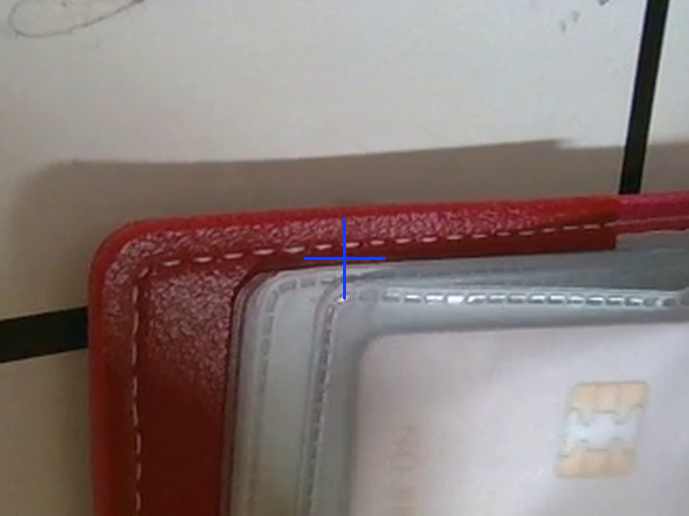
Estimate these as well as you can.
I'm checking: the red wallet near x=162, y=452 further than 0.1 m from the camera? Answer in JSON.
{"result": false}
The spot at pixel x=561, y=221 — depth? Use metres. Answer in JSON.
{"result_m": 0.093}
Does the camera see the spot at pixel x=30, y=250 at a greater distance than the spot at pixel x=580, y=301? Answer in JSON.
{"result": false}
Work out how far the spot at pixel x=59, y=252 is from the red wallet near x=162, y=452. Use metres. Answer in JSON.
{"result_m": 0.021}
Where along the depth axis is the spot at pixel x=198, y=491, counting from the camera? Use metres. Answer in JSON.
{"result_m": 0.078}
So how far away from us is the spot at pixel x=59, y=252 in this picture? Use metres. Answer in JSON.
{"result_m": 0.071}
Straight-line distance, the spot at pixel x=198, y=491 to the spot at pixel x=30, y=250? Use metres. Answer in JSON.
{"result_m": 0.028}
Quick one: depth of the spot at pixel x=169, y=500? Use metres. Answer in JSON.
{"result_m": 0.077}
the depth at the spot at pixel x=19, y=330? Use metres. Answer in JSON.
{"result_m": 0.070}
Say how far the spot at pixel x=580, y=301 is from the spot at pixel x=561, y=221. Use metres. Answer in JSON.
{"result_m": 0.009}
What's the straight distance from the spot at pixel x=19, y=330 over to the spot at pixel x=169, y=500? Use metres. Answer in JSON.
{"result_m": 0.021}
